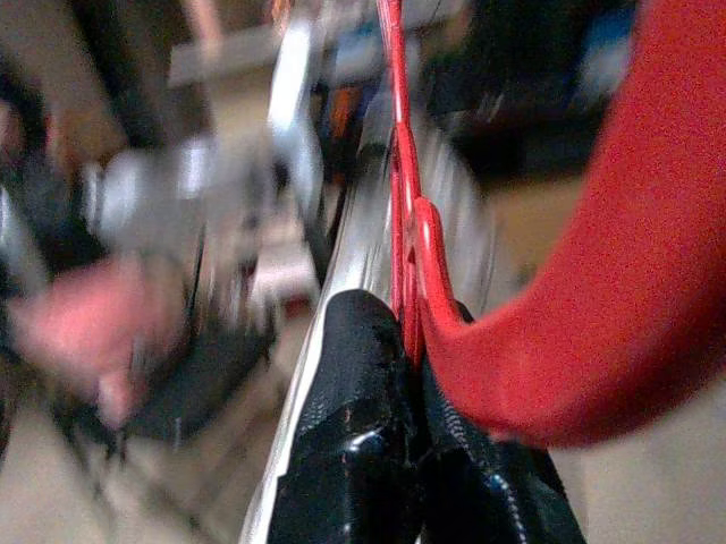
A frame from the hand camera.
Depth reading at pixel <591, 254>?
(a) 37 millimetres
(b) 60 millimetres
b
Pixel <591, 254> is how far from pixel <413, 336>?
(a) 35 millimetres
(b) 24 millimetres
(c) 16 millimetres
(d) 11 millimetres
a
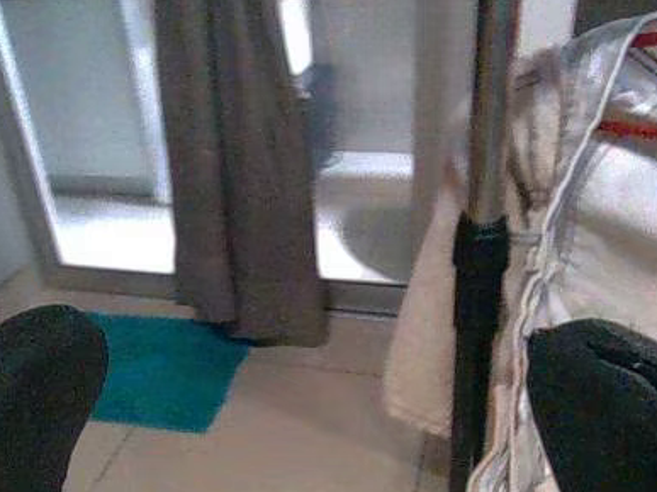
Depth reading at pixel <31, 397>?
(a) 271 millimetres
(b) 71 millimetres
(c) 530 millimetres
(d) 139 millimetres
b
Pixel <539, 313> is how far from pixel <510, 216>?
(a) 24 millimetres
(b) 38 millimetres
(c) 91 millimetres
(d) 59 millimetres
d
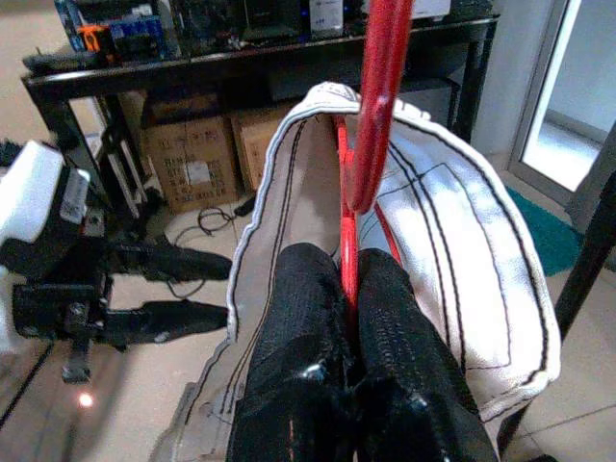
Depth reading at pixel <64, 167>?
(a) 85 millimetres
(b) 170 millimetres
b
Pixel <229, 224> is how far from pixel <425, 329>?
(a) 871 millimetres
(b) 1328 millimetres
b
